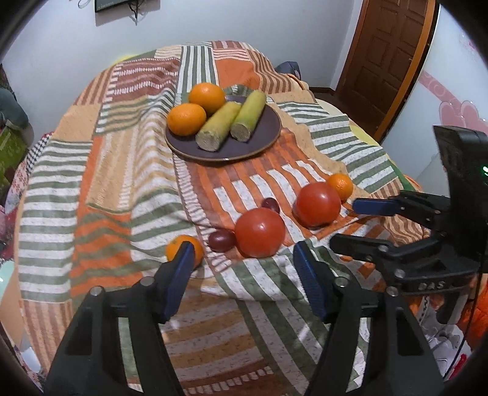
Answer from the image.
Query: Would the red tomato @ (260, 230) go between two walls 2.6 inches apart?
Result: yes
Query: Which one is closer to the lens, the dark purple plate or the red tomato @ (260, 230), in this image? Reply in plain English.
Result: The red tomato.
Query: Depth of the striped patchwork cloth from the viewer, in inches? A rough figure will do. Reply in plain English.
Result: 8 inches or so.
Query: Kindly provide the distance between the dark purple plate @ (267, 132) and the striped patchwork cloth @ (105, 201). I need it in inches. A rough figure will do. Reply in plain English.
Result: Somewhere around 10 inches.
